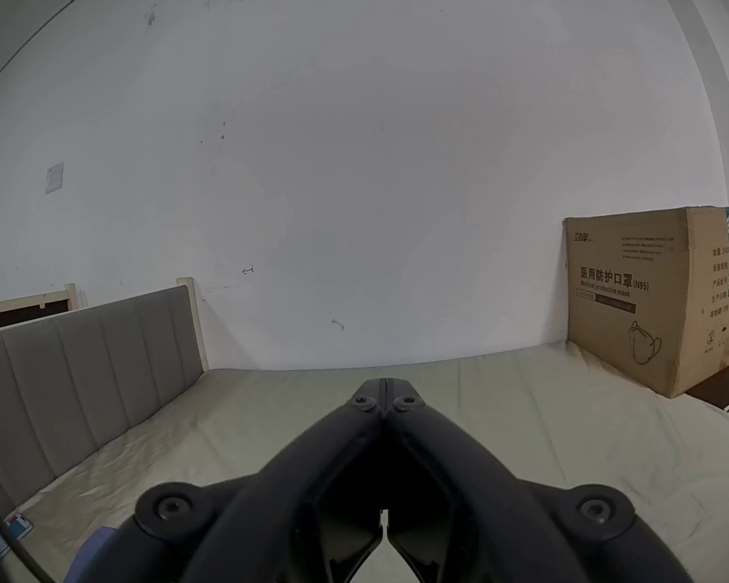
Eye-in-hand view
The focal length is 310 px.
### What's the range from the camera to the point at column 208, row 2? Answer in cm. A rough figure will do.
roughly 93cm

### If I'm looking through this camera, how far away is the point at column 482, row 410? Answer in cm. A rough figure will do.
roughly 73cm

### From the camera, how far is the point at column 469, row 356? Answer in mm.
roughly 1126mm

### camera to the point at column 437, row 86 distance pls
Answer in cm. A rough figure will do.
roughly 96cm

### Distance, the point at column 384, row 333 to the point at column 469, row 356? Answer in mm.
roughly 339mm

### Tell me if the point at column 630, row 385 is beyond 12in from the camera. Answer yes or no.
yes

